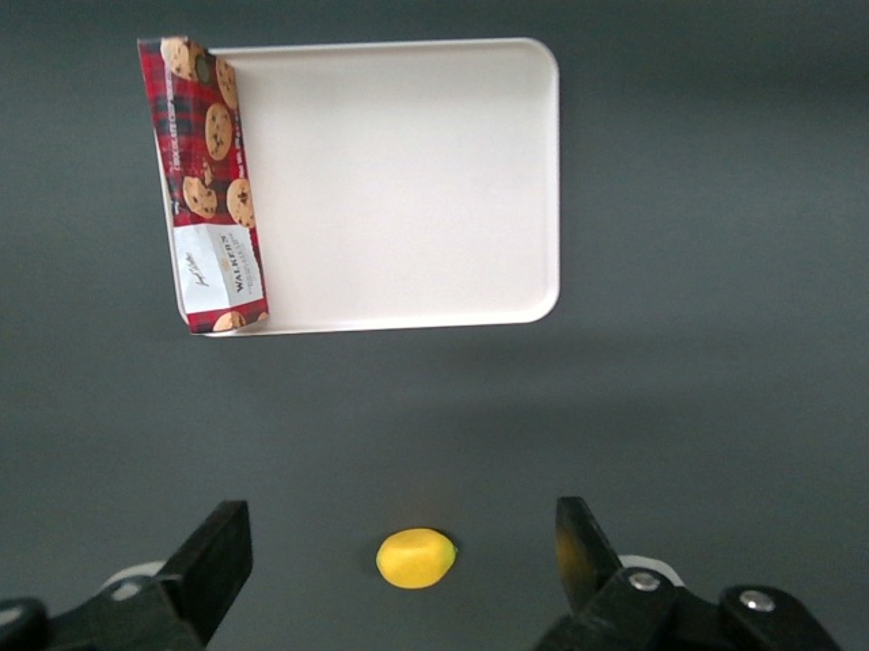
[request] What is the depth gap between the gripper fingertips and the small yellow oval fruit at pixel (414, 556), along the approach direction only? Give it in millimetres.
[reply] 352 mm
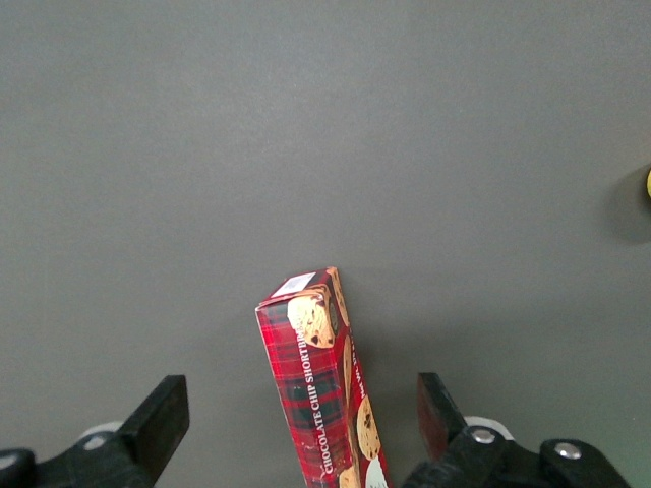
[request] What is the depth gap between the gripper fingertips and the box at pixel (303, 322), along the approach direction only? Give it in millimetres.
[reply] 59 mm
